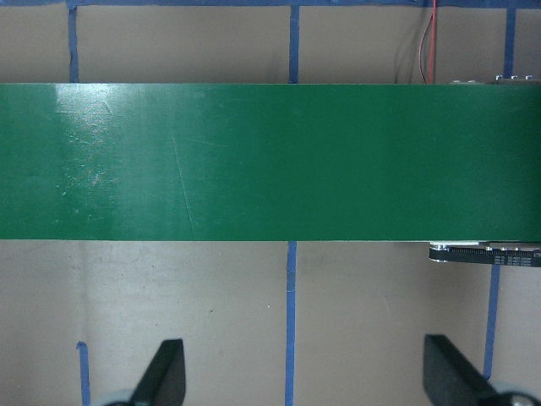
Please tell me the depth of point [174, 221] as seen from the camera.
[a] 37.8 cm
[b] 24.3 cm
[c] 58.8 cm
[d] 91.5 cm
[a]
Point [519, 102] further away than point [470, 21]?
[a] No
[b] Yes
[a]
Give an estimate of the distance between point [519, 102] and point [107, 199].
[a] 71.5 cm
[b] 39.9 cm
[b]
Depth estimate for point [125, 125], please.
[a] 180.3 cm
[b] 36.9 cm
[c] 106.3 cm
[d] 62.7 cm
[b]
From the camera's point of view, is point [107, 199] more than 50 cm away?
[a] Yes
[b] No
[b]
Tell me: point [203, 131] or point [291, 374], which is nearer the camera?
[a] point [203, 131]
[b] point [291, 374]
[a]
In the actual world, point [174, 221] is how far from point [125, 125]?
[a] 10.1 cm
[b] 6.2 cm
[a]
